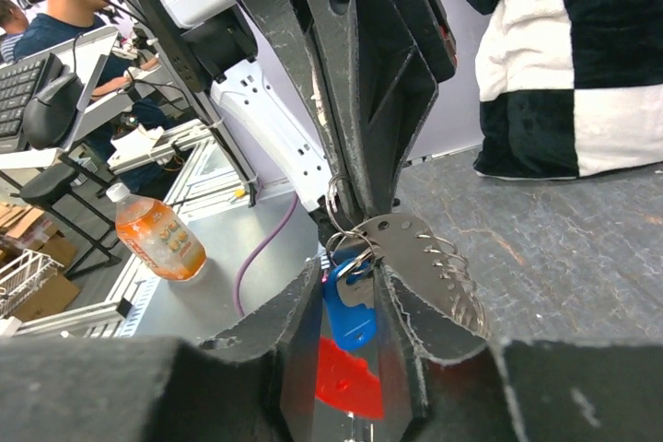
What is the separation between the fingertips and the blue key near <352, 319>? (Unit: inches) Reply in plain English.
That's about 0.8 in.

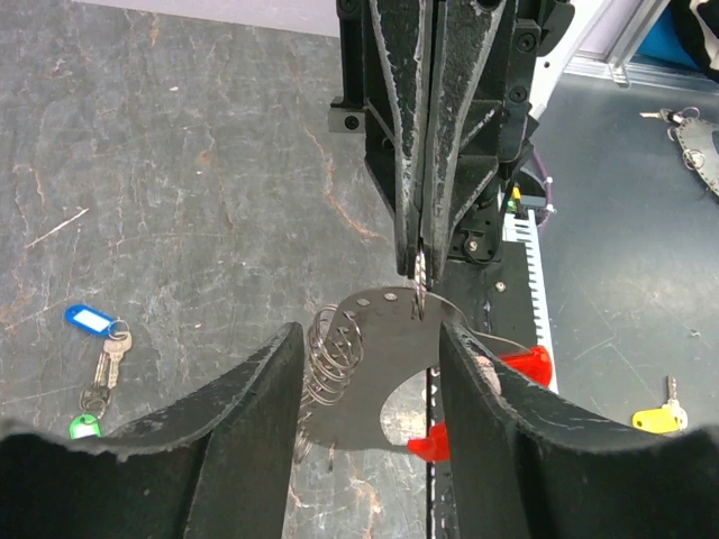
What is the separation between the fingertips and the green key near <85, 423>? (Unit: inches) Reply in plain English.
That's about 14.7 in.

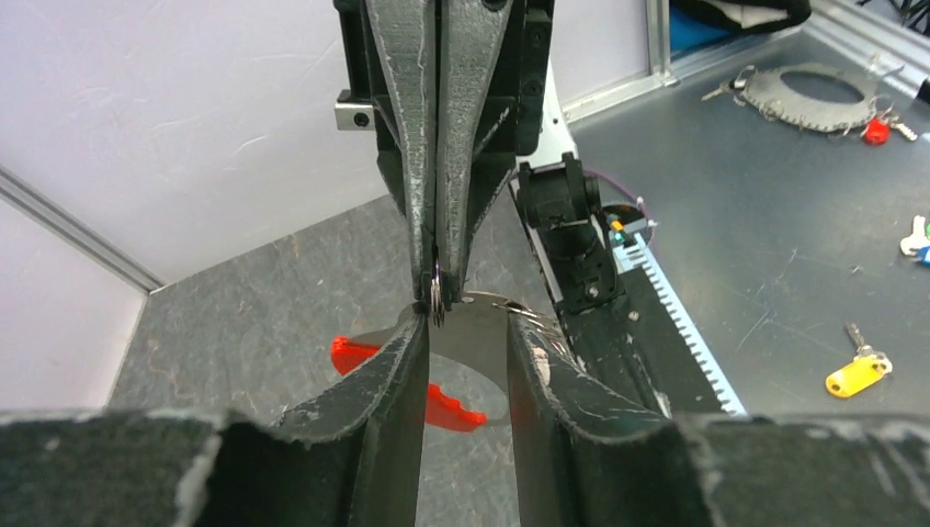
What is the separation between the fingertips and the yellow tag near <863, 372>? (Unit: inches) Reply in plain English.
That's about 17.5 in.

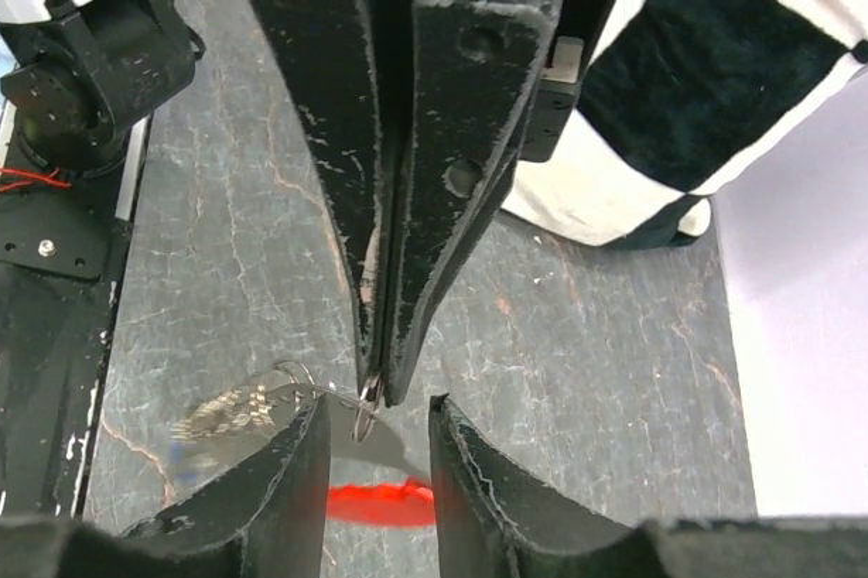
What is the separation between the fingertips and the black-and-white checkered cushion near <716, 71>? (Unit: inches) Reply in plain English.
That's about 17.1 in.

